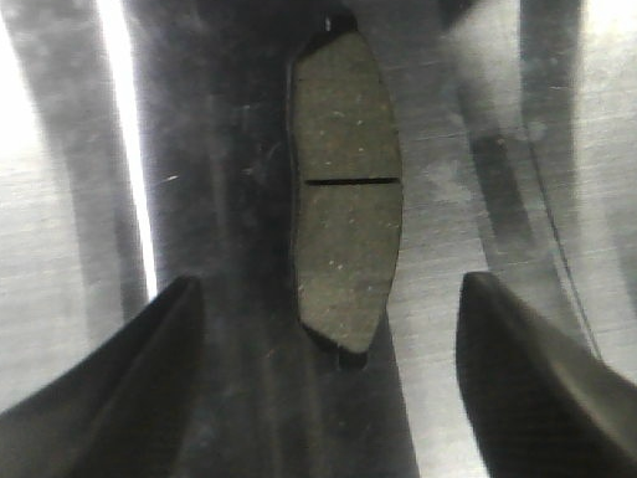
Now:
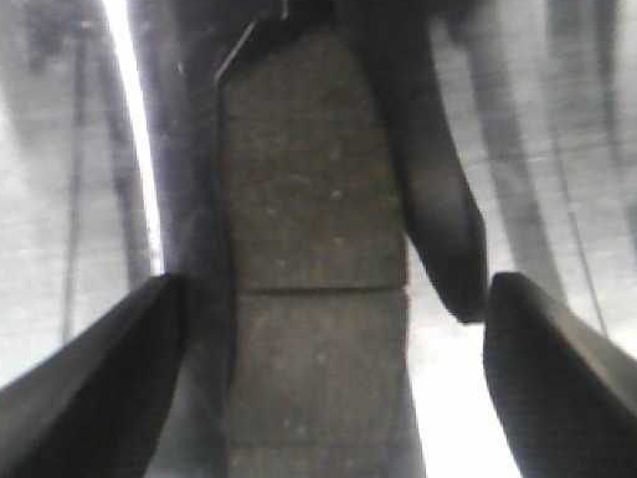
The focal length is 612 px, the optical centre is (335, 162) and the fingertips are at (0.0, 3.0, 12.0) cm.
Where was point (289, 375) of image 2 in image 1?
[333, 232]
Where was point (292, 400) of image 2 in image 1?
[334, 247]
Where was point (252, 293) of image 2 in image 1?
[311, 182]
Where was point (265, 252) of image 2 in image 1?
[318, 157]
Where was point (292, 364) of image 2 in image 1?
[334, 225]
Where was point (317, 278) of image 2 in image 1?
[348, 171]
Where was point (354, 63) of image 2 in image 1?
[368, 49]
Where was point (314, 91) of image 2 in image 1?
[346, 64]
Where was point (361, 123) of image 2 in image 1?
[373, 82]
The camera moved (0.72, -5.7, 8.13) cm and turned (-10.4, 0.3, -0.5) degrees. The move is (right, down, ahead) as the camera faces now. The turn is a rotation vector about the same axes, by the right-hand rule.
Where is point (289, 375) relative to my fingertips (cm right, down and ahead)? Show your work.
Match in image 1: (333, 232)
Lens distortion: small
Corrected for the turn = (333, 232) rotated by (10.4, -0.3, 0.5) degrees = (330, 121)
Parallax in y = 121 − 375 = -254 px
Pixels from centre = 121 − 162 = -41 px
Depth = (focal length × move down − pixels from centre × move ahead) ÷ parallax = (612 × (-5.7) − (-41) × 8.13) ÷ (-254) = (-3488.4 − (-333.33)) ÷ (-254) = -3155.07 ÷ (-254) = 12.4 cm
Right of the camera = (x − centre x) × depth ÷ focal length = (289 − 335) × 12.4 ÷ 612 = -0.9 cm
Down from the camera = (y − centre y) × depth ÷ focal length = (375 − 162) × 12.4 ÷ 612 = 4.3 cm
From the fingertips = (right, down, depth) − fingertips = (-0.9, 4.3, 12.4) − (0.0, 3.0, 12.0) = (-0.9, 1.3, 0.4) cm
Is that point where the fingertips would close? maybe
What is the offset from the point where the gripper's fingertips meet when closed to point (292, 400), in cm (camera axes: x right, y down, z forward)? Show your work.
Match in image 1: (334, 247)
Lens distortion: small
Corrected for the turn = (334, 247) rotated by (10.4, -0.3, 0.5) degrees = (331, 135)
Parallax in y = 135 − 400 = -265 px
Pixels from centre = 135 − 162 = -27 px
Depth = (focal length × move down − pixels from centre × move ahead) ÷ parallax = (612 × (-5.7) − (-27) × 8.13) ÷ (-265) = (-3488.4 − (-219.51)) ÷ (-265) = -3268.89 ÷ (-265) = 12.3 cm
Right of the camera = (x − centre x) × depth ÷ focal length = (292 − 335) × 12.3 ÷ 612 = -0.9 cm
Down from the camera = (y − centre y) × depth ÷ focal length = (400 − 162) × 12.3 ÷ 612 = 4.8 cm
From the fingertips = (right, down, depth) − fingertips = (-0.9, 4.8, 12.3) − (0.0, 3.0, 12.0) = (-0.9, 1.8, 0.3) cm
Is that point where the fingertips would close? maybe
